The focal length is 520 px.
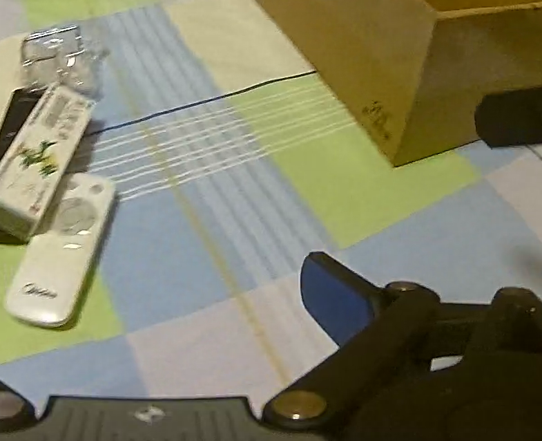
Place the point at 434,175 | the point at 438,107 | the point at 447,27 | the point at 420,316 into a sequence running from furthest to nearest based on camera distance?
the point at 434,175 → the point at 438,107 → the point at 447,27 → the point at 420,316

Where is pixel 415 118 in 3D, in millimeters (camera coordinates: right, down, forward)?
(103, -67, 349)

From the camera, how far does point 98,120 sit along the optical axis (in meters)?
0.382

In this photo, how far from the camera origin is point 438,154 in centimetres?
39.9

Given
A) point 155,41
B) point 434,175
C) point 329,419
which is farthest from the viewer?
point 155,41

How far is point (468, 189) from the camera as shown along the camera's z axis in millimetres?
379

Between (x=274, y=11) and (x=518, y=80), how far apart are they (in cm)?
25.4

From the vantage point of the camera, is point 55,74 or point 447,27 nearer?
point 447,27

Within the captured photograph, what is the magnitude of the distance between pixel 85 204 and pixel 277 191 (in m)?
0.130

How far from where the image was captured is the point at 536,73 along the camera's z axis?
0.381 m

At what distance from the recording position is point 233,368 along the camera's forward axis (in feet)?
0.895

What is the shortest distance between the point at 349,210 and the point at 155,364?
166mm

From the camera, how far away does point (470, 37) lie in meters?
0.310

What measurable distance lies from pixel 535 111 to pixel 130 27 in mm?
422

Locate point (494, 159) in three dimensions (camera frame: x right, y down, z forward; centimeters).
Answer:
(19.0, -4.3, 40.3)

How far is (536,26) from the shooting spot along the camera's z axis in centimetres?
33.4

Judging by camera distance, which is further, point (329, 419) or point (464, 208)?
point (464, 208)

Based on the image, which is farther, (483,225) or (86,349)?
(483,225)

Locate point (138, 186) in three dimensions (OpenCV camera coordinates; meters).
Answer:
(-0.091, -0.023, 0.346)

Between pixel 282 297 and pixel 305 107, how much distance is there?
0.181 metres

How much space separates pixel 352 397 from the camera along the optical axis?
0.071 metres

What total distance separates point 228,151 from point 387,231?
0.130 meters

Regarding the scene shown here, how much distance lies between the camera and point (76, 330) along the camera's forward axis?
0.271m
